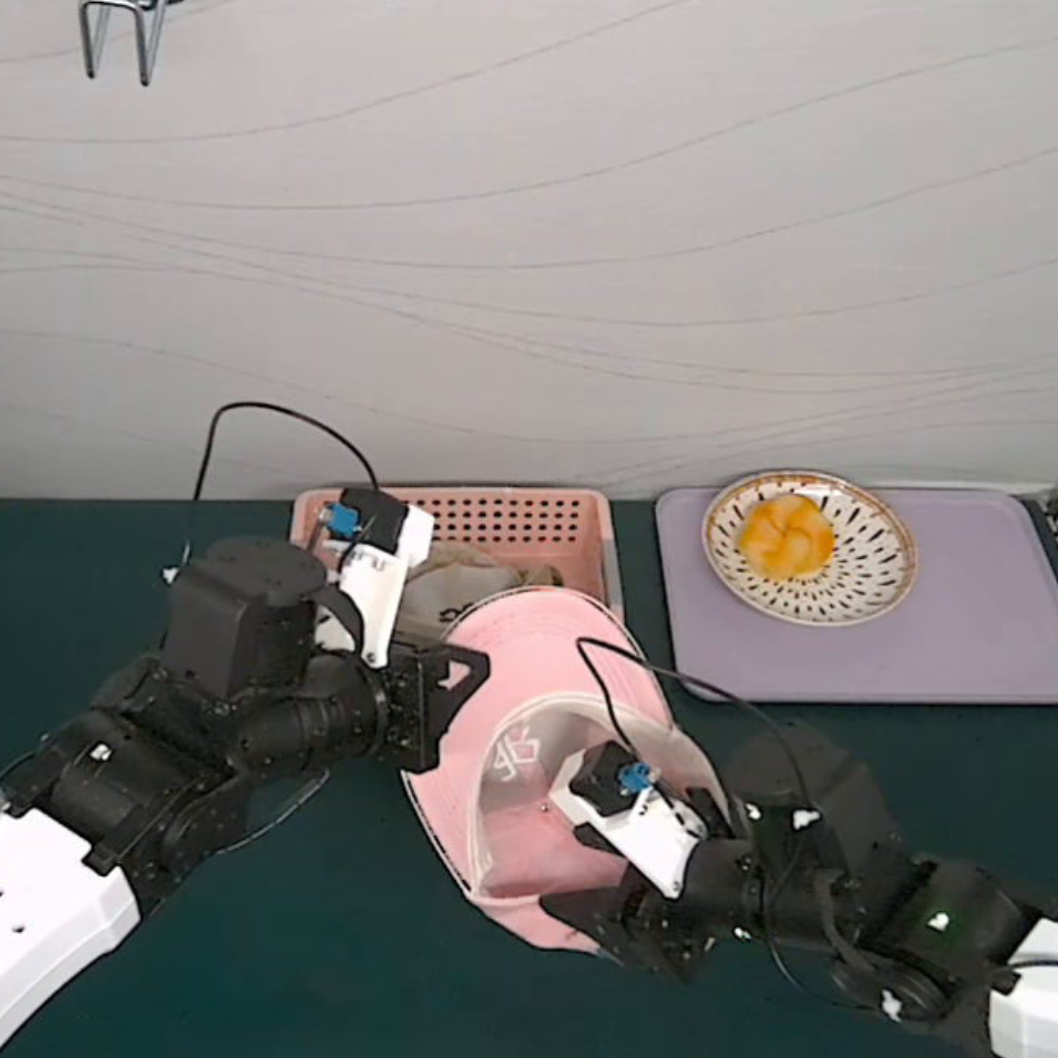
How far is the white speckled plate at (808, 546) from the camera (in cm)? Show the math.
Physical size: about 20.1 cm
Edges: (703, 546), (913, 546)
Size in the image = 913 - 703 = 210 px
Focal length: about 1200 px
Distance from the camera = focal length * physical size / size in the image = 1200 * 20.1 / 210 = 114.9 cm
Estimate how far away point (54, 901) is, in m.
0.477
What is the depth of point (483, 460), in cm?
121.5
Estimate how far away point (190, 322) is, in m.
1.080
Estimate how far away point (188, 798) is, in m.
0.516
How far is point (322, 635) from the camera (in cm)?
55.9
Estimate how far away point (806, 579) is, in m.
1.161
